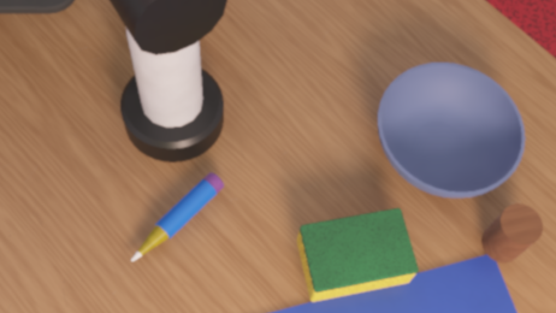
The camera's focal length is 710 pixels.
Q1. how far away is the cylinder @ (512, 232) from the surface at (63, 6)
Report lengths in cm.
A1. Around 46.2 cm

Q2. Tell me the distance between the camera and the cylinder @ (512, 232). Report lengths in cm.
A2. Around 56.9 cm

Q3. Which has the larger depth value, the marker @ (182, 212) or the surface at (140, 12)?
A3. The marker @ (182, 212)

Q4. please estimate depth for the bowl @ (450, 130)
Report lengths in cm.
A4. Around 66.3 cm

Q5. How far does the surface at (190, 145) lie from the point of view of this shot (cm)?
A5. Around 60.9 cm

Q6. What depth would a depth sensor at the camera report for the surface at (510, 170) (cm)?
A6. Around 60.3 cm

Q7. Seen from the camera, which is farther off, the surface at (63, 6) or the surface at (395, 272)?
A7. The surface at (63, 6)

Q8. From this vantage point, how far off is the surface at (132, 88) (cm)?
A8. Around 62.5 cm

